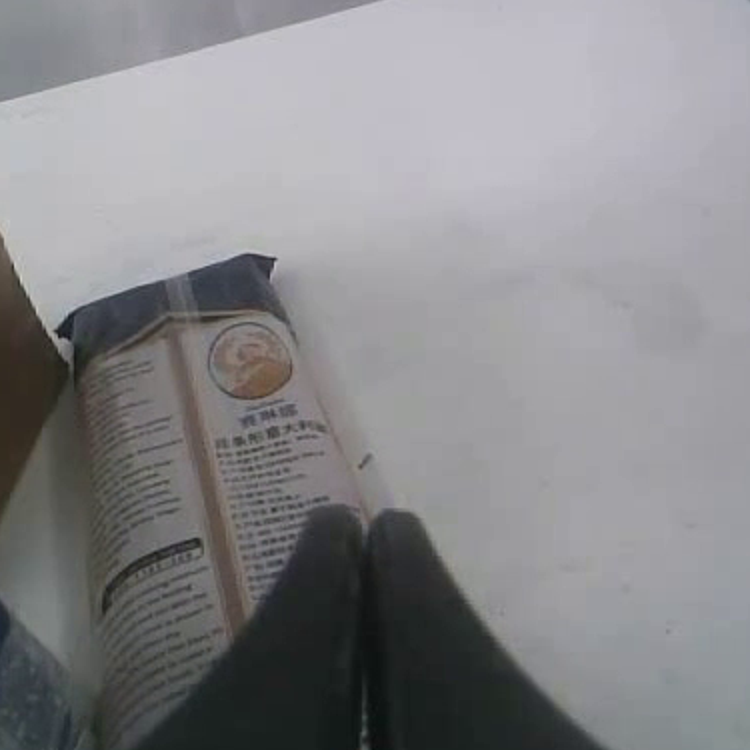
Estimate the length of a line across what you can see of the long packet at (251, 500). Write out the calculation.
Physical size ~ 8.9 cm
Edge pixels: (93, 514), (358, 491)
Size in pixels = sqrt((358 - 93)**2 + (514 - 491)**2) = 266 px
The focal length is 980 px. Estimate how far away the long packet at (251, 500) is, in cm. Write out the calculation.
Depth = focal length * physical size / size in pixels = 980 * 8.9 / 266 = 32.8 cm
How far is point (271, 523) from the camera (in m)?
0.304
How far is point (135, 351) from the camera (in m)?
0.387
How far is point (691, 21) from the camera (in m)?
0.557
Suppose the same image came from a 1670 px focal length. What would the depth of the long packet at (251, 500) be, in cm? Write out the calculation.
Depth = focal length * physical size / size in pixels = 1670 * 8.9 / 266 = 55.9 cm
